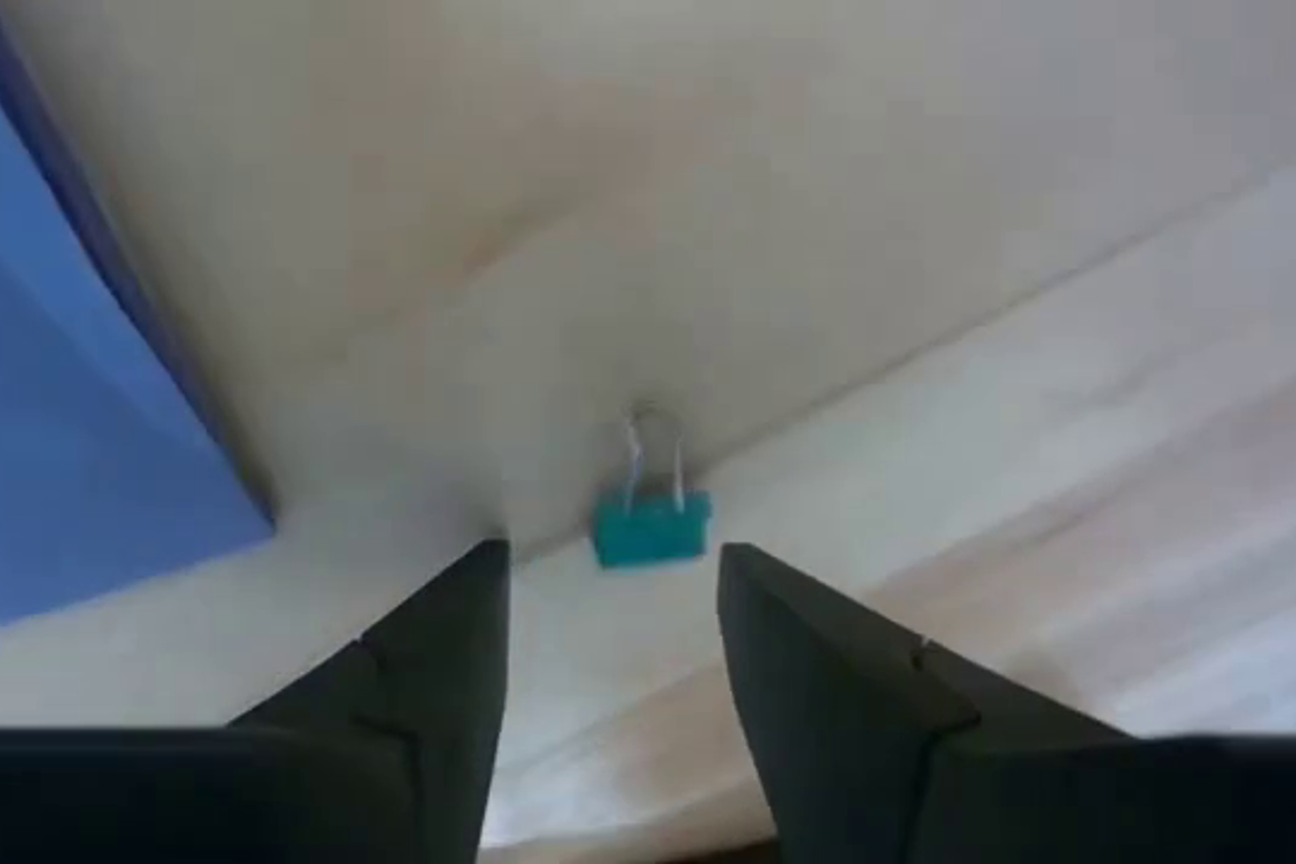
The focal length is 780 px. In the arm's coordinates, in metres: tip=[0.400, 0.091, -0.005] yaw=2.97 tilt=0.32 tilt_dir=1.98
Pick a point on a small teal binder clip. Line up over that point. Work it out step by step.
Small teal binder clip: pixel (649, 529)
Going straight down, the gripper lands at: (616, 563)
Error right in the image ≈ 0.004 m
Error up in the image ≈ 0.006 m
Image right, in the arm's axes = (cos(yaw), sin(yaw)) = (cos(2.97), sin(2.97)) = (-0.985, 0.171)
Image up, in the arm's axes = (-sin(yaw), cos(yaw)) = (-0.171, -0.985)
Move = error right × image right + error up × image up = 0.004 × (-0.985, 0.171) + 0.006 × (-0.171, -0.985) = (-0.005, -0.005) m
Target = tip + move = (0.400, 0.091) + (-0.005, -0.005) = (0.395, 0.086) m
Distance to move = √((-0.005)² + (-0.005)²) = 0.007 m
Lined up before moving (within 0.02 m)? 0.007 < 0.02, so yes
